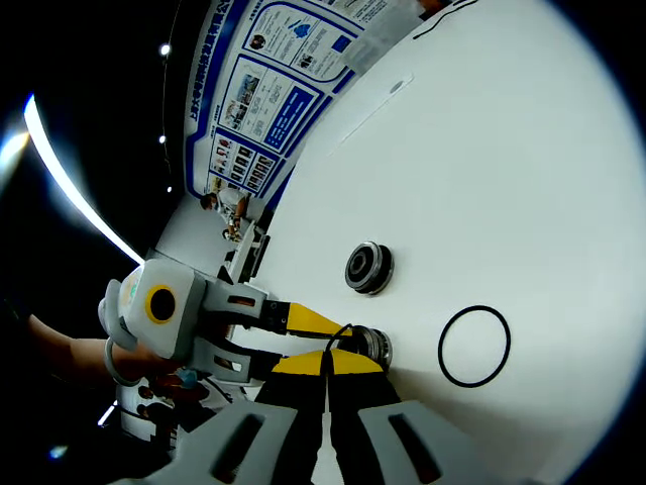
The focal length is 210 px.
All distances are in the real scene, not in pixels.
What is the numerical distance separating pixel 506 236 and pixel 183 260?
193.57 inches

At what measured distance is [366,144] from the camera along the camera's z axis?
1.073 ft

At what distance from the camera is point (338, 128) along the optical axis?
22.34 inches

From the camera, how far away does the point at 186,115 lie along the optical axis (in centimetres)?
215.3

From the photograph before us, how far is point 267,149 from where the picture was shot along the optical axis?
2.681 metres

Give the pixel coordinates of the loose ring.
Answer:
(440, 349)

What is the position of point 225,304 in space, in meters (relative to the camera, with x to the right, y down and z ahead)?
(-0.082, 0.044, 0.156)

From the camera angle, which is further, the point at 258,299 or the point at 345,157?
the point at 345,157

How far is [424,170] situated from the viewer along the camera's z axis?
0.582 feet

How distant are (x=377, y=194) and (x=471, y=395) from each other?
0.215 meters

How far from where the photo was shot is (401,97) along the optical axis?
0.949 feet

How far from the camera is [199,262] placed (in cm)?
396.3

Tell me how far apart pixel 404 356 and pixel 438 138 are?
19.7cm

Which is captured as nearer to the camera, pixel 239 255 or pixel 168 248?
pixel 239 255

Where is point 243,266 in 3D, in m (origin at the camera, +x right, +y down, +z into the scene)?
(-0.897, 0.177, 2.183)

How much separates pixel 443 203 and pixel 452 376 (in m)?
0.120

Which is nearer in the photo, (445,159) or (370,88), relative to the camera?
(445,159)

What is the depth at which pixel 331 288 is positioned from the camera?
23.5cm
